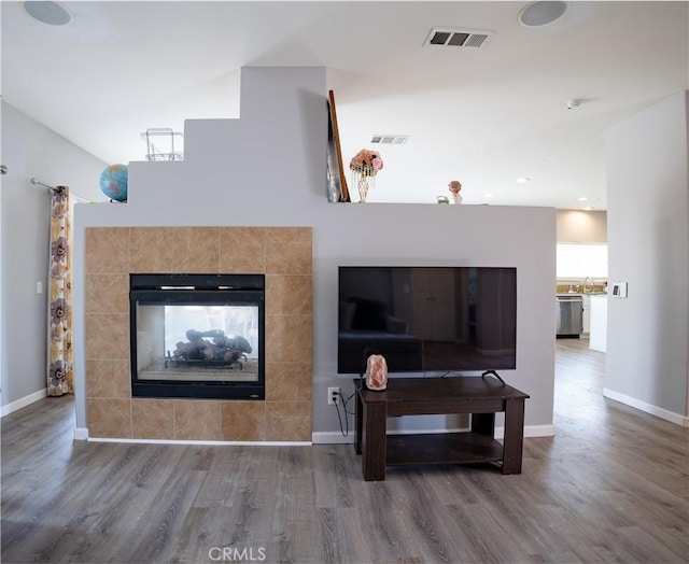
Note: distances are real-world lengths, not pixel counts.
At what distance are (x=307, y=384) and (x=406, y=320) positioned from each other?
0.86 m

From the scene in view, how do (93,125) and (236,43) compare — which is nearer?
(236,43)

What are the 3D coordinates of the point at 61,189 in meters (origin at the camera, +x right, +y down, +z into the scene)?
(-2.88, -0.94, 3.88)

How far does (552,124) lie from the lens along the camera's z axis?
3801 mm

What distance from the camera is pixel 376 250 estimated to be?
9.22 ft

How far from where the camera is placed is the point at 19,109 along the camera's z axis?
3449mm

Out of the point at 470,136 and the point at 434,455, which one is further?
the point at 470,136

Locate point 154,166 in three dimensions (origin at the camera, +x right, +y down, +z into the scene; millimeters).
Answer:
(-1382, -842, 2770)

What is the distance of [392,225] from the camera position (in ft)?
9.21

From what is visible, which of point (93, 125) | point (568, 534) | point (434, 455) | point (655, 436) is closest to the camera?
point (568, 534)

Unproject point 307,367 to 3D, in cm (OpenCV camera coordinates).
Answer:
(-27, 62, 276)

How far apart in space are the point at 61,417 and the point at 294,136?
309 cm

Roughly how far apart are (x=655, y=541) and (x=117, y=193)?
3.84 meters

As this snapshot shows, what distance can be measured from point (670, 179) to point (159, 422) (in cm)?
461

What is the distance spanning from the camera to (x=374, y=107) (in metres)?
3.46

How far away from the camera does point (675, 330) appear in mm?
3201

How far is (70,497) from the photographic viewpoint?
209 centimetres

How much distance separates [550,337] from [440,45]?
225 cm

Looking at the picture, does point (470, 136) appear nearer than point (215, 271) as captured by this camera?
No

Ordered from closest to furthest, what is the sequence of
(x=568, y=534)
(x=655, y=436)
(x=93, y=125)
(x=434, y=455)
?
(x=568, y=534) → (x=434, y=455) → (x=655, y=436) → (x=93, y=125)

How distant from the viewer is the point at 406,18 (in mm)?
2297

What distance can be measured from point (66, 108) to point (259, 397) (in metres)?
3.14

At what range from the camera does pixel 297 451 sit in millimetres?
2678
